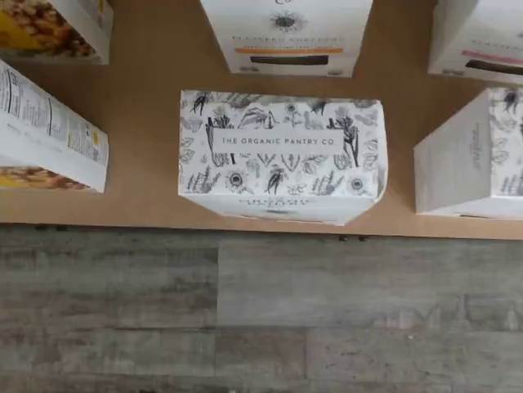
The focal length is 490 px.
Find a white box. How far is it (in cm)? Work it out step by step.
Location: (283, 155)
Edge pixels: (179, 152), (387, 164)
Apparent size = sqrt((387 - 179)^2 + (164 - 152)^2) = 208 px
Real size: about 12.3 cm
Depth = focal length * real size / apparent size = 490 * 12.3 / 208 = 29.0 cm
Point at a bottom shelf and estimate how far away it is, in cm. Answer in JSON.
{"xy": [139, 123], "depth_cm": 48.8}
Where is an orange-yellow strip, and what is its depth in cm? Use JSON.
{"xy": [286, 51], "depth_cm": 42.3}
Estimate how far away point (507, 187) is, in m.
0.29
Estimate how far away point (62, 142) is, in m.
0.39
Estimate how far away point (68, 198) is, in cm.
48.4
